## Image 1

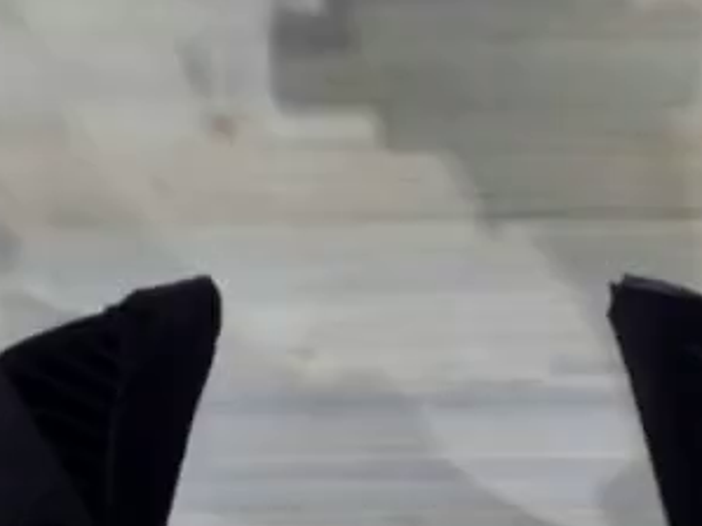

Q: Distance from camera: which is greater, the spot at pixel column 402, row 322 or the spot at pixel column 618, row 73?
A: the spot at pixel column 402, row 322
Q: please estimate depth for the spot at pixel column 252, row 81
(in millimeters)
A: 396 millimeters
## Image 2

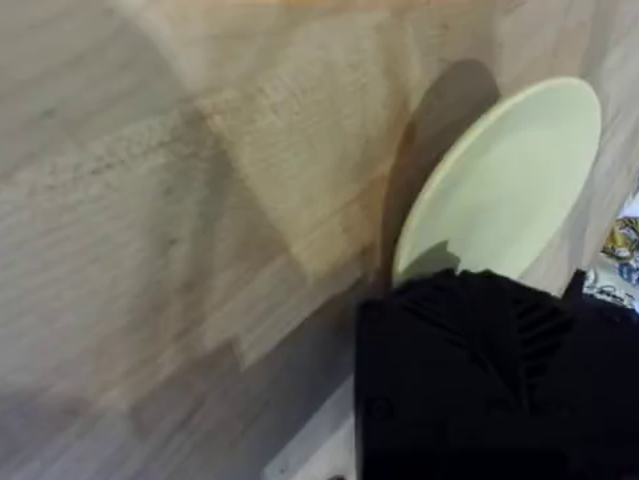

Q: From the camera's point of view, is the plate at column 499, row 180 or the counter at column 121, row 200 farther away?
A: the plate
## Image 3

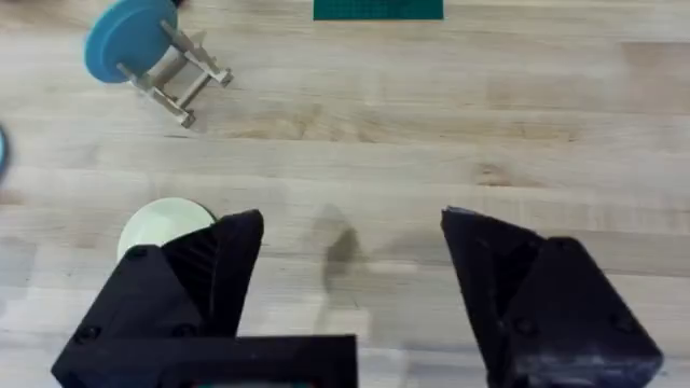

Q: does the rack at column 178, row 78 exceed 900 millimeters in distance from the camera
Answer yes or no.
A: no
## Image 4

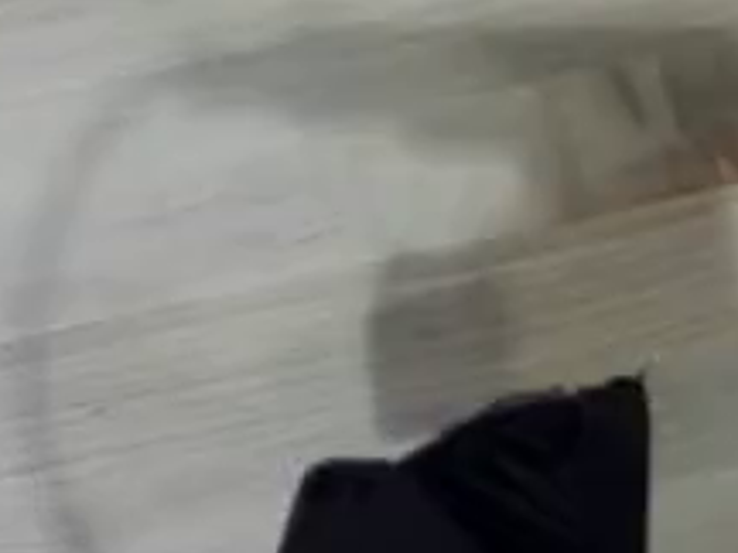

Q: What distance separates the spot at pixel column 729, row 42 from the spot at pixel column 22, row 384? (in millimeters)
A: 243 millimeters
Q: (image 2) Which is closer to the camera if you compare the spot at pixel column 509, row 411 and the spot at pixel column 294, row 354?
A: the spot at pixel column 509, row 411
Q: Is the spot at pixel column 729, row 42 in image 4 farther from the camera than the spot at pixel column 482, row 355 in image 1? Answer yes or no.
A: no
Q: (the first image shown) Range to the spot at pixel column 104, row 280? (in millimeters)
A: 442 millimeters
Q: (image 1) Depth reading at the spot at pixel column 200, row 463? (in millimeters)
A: 490 millimeters
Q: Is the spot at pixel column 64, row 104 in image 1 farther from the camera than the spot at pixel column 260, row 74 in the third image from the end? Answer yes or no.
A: yes
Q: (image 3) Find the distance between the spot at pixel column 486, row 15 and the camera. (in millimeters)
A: 482 millimeters
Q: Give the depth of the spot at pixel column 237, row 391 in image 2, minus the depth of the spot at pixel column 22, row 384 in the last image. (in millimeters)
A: -279 millimeters
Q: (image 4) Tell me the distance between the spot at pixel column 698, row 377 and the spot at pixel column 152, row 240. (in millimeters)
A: 176 millimeters
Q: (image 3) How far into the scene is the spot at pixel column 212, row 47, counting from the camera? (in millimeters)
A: 488 millimeters
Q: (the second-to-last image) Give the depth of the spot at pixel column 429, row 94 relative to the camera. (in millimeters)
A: 465 millimeters
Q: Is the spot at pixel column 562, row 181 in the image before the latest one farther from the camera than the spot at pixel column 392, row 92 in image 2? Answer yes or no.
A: yes
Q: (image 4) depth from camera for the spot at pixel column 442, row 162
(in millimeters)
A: 396 millimeters
